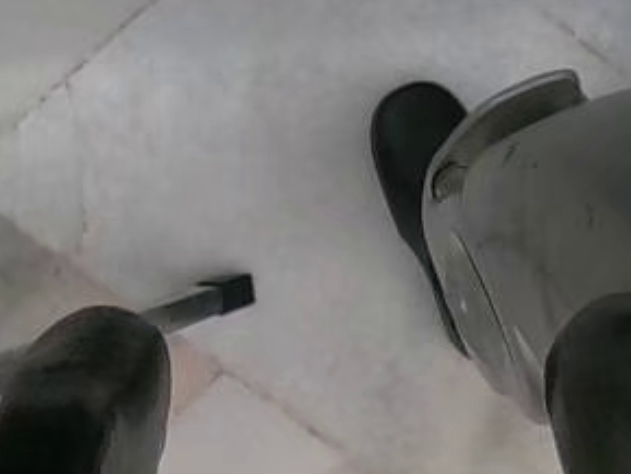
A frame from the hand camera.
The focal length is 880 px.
The estimated depth of pixel column 378, row 33 from the camera is 574 millimeters.
In the real scene, pixel column 581, row 14 and pixel column 378, row 33 are separated by 128 millimeters, point to point.
In this image, the depth of pixel column 12, row 105 is roughly 585 millimeters.
